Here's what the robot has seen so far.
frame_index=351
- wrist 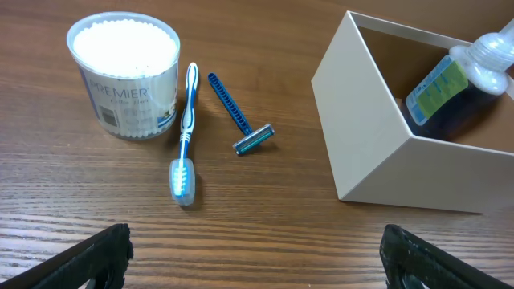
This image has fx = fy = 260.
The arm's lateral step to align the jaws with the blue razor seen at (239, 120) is 2 cm left.
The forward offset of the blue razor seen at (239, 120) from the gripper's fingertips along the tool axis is 19 cm.
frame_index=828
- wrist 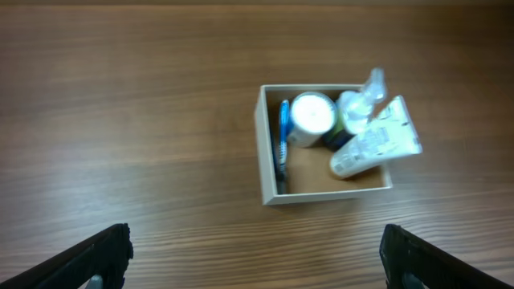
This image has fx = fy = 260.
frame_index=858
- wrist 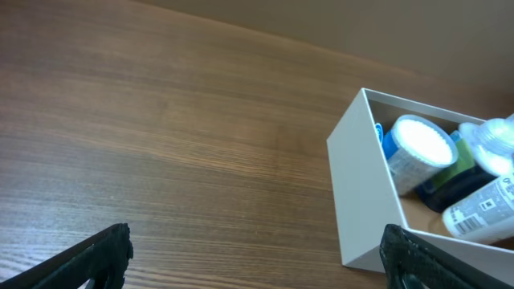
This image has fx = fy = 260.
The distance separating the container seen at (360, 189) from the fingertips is 21 cm.
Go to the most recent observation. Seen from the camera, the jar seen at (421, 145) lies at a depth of 31 cm.
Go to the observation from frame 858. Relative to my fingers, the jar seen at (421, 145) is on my right.
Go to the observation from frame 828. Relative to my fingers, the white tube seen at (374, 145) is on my right.
